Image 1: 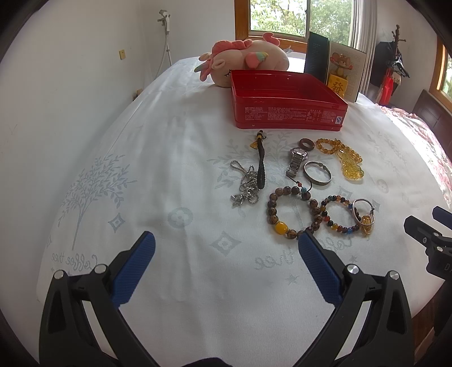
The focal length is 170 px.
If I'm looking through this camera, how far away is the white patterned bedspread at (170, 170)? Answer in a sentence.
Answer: The white patterned bedspread at (170, 170) appears at a camera distance of 27.6 centimeters.
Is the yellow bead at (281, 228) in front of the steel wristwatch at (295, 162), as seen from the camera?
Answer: Yes
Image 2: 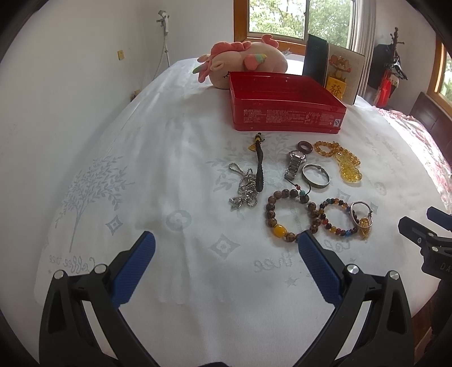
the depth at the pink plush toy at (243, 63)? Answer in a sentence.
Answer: The depth of the pink plush toy at (243, 63) is 42.0 centimeters.
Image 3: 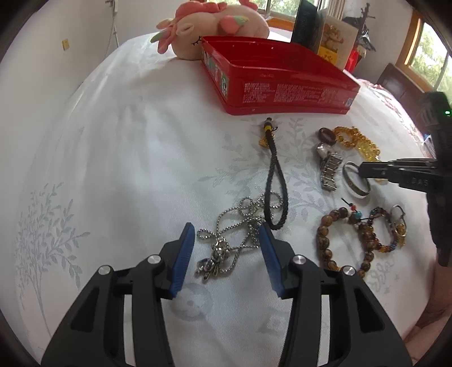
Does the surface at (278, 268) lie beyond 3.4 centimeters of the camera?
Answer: Yes
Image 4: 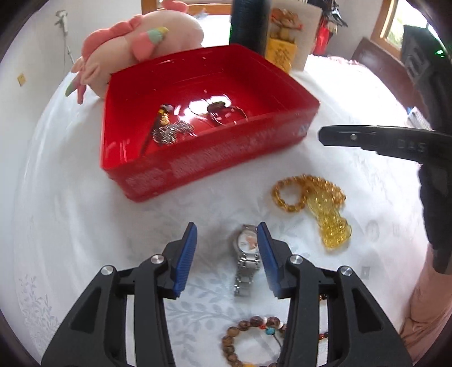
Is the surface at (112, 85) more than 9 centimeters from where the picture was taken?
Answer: Yes
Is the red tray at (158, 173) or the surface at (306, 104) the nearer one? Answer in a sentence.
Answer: The red tray at (158, 173) and the surface at (306, 104) differ in depth, and the closer of them is the red tray at (158, 173).
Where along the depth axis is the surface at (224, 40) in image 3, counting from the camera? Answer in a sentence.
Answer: Looking through the camera, the surface at (224, 40) in image 3 is about 28.2 centimeters away.
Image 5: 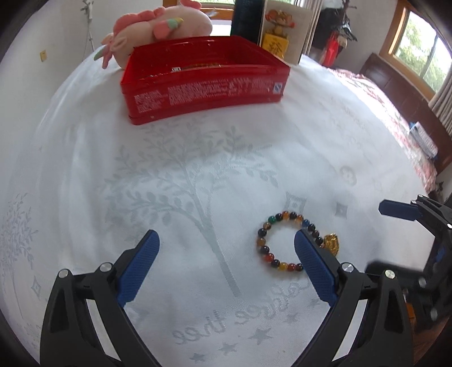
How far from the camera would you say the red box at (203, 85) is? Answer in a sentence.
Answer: The red box at (203, 85) lies at roughly 19.8 centimeters from the camera.
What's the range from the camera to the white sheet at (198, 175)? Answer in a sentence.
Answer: The range from the camera to the white sheet at (198, 175) is 17.8 centimeters.
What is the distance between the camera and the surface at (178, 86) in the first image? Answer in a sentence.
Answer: Seen from the camera, the surface at (178, 86) in the first image lies at a depth of 54.7 centimeters.
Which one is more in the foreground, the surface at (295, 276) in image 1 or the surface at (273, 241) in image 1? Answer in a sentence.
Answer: Of the surface at (295, 276) in image 1 and the surface at (273, 241) in image 1, nearest the camera position is the surface at (295, 276) in image 1.
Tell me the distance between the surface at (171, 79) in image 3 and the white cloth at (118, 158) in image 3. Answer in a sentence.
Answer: The straight-line distance between the surface at (171, 79) in image 3 and the white cloth at (118, 158) in image 3 is 19.5 centimeters.
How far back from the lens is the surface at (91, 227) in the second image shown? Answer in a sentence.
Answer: The estimated depth of the surface at (91, 227) in the second image shown from the camera is 20.7 centimeters.
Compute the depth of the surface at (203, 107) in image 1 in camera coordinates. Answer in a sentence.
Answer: From the lens, the surface at (203, 107) in image 1 is about 40.7 centimeters away.
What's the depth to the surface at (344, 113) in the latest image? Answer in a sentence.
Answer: The estimated depth of the surface at (344, 113) in the latest image from the camera is 28.7 centimeters.
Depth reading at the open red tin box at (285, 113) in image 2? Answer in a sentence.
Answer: From the lens, the open red tin box at (285, 113) in image 2 is about 30.1 centimeters away.
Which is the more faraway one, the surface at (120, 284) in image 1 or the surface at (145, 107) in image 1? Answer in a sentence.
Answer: Of the surface at (120, 284) in image 1 and the surface at (145, 107) in image 1, the camera is farther from the surface at (145, 107) in image 1.
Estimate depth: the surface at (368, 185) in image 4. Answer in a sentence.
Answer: The distance between the lens and the surface at (368, 185) in image 4 is 20.2 centimeters.
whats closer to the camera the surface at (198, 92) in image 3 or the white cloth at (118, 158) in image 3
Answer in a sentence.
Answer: Checking the surface at (198, 92) in image 3 against the white cloth at (118, 158) in image 3, the one with less depth is the white cloth at (118, 158) in image 3.
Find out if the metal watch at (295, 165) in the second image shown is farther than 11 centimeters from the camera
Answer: Yes
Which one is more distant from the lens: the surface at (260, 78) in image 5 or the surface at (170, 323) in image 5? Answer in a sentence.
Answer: Comparing the surface at (260, 78) in image 5 with the surface at (170, 323) in image 5, the object at greater depth is the surface at (260, 78) in image 5.
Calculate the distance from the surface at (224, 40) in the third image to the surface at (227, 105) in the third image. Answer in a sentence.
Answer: The distance from the surface at (224, 40) in the third image to the surface at (227, 105) in the third image is 22.8 centimeters.
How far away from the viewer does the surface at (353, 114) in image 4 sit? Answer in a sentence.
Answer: The surface at (353, 114) in image 4 is at a depth of 28.7 centimeters.
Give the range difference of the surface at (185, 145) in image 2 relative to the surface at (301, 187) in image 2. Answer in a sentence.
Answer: The depth of the surface at (185, 145) in image 2 exceeds that of the surface at (301, 187) in image 2 by 7.4 centimeters.
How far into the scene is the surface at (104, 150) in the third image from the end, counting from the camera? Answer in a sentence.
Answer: Relative to the camera, the surface at (104, 150) in the third image from the end sits at a depth of 17.7 centimeters.
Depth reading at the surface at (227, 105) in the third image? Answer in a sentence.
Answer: The camera depth at the surface at (227, 105) in the third image is 20.7 centimeters.
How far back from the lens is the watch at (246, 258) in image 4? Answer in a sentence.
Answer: Relative to the camera, the watch at (246, 258) in image 4 sits at a depth of 13.9 centimeters.
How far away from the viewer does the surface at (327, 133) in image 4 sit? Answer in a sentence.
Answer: The surface at (327, 133) in image 4 has a depth from the camera of 13.4 centimeters.
